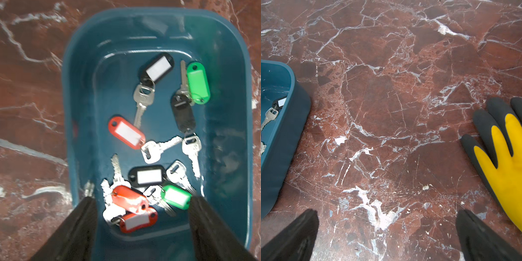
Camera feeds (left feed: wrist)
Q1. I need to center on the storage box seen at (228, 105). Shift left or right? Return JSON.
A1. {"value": "right"}

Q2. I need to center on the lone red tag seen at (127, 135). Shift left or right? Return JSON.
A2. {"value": "left"}

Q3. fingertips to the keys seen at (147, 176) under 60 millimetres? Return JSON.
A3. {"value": false}

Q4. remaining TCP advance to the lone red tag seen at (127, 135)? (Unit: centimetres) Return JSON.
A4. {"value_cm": 10.5}

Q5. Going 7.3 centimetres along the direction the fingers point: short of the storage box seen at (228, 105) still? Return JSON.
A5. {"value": true}

